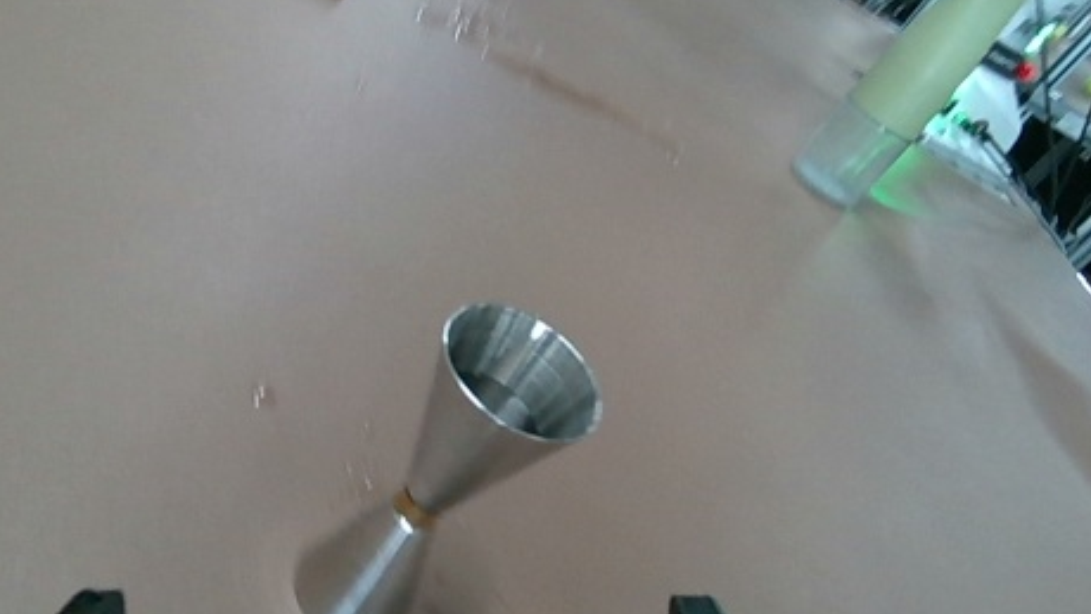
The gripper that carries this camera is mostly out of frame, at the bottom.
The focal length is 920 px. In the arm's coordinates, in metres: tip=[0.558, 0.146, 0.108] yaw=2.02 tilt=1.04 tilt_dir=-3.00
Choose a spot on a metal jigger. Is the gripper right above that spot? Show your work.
Metal jigger: at (515, 394)
Spot straight below the gripper: below the image
Gap right in the image ≈ 0.046 m
Gap up in the image ≈ 0.095 m
Image right, in the arm's axes = (cos(yaw), sin(yaw)) = (cos(2.02), sin(2.02)) = (-0.434, 0.901)
Image up, in the arm's axes = (-sin(yaw), cos(yaw)) = (-0.901, -0.434)
Move = gap right · image right + gap up · image up = 0.046 · (-0.434, 0.901) + 0.095 · (-0.901, -0.434) = (-0.106, 0.000) m
Target = tip + move = (0.558, 0.146) + (-0.106, 0.000) = (0.452, 0.146) m
Length of the move = √((-0.106)² + 0.000²) = 0.106 m
Lined up (within 0.02 m)? 0.106 ≥ 0.02, so no
